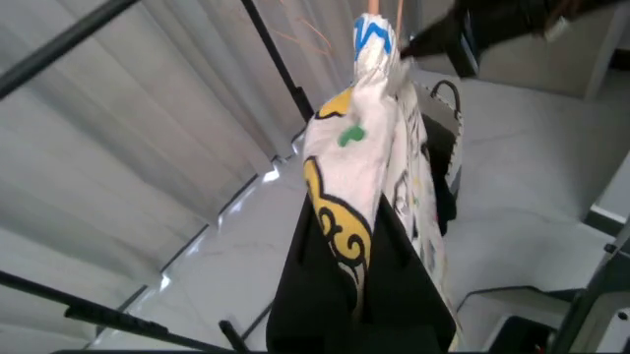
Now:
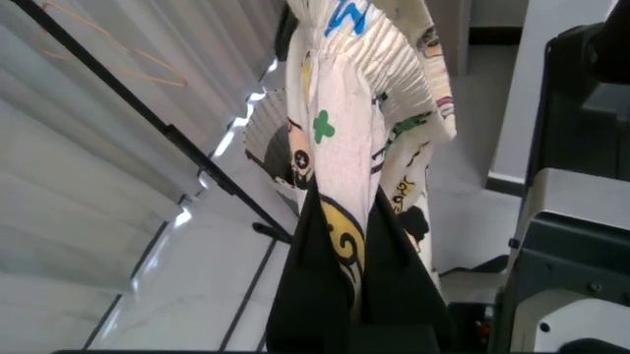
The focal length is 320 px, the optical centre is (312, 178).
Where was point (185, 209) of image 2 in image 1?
[275, 168]
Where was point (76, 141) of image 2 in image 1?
[209, 88]
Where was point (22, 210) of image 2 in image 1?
[159, 135]
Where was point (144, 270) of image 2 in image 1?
[229, 211]
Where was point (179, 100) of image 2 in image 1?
[294, 71]
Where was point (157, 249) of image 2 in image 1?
[244, 196]
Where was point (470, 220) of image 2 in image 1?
[555, 250]
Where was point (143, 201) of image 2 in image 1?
[244, 151]
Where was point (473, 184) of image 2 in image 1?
[570, 215]
